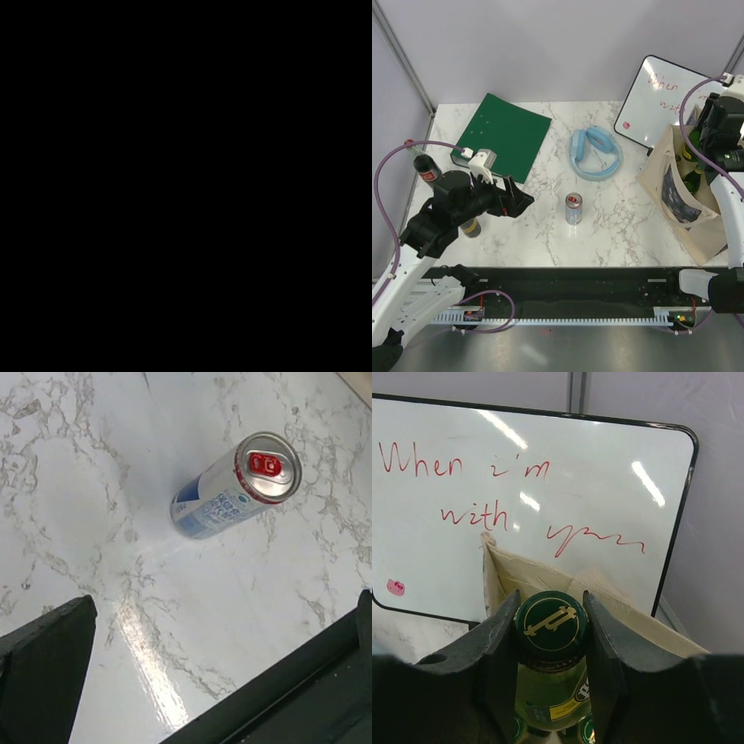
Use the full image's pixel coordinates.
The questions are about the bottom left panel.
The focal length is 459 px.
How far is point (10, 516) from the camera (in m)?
0.358
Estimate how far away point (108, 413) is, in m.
0.412
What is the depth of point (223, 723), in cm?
41.1
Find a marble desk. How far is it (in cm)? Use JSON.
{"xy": [23, 500], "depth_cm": 36.5}
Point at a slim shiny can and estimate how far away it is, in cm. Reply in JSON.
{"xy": [234, 485], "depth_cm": 31.6}
